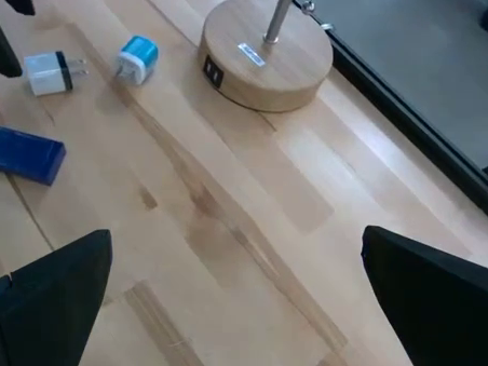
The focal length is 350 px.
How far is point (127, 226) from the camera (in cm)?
28.2
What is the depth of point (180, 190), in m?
0.305
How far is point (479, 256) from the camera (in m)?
0.334
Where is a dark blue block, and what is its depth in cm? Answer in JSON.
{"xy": [11, 151], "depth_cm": 27.4}
